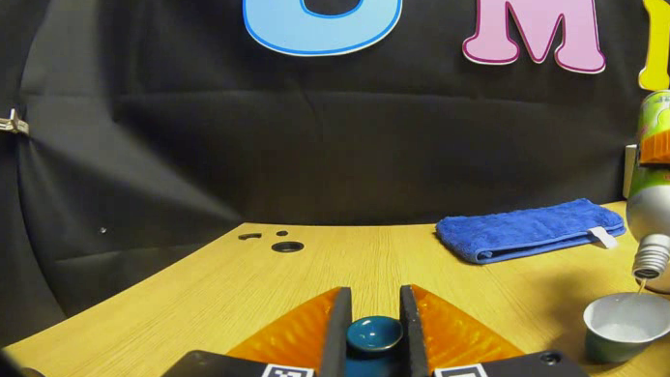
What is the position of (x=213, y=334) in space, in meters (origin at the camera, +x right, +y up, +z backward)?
(-0.117, -0.157, -0.244)

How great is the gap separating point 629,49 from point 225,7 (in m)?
0.916

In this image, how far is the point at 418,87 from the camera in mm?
507

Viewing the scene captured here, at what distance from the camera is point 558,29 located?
1.384ft

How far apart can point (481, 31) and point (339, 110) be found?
1.037ft

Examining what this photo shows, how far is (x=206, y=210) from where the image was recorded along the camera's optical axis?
24.51 inches

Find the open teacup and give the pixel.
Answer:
[630, 325]

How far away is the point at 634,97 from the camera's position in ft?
1.515

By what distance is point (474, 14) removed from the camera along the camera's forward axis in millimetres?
436

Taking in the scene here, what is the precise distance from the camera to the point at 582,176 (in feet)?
1.851

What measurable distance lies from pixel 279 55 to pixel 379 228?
422 millimetres

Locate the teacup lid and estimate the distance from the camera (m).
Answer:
(374, 333), 0.115 m

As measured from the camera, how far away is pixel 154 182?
0.573 meters

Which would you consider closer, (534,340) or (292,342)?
(292,342)

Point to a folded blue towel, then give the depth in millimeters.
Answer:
[527, 229], 441 millimeters

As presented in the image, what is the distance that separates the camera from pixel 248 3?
448 millimetres

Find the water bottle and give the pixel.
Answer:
[662, 181]

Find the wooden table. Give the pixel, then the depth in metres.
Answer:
(261,287), 0.360 metres

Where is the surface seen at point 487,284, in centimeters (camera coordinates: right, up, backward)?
(18.1, -14.1, -33.2)

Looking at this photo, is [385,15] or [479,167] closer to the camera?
[385,15]

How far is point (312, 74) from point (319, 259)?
35.0 centimetres

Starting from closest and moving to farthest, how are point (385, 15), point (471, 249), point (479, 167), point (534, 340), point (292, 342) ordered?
point (292, 342) < point (534, 340) < point (471, 249) < point (385, 15) < point (479, 167)
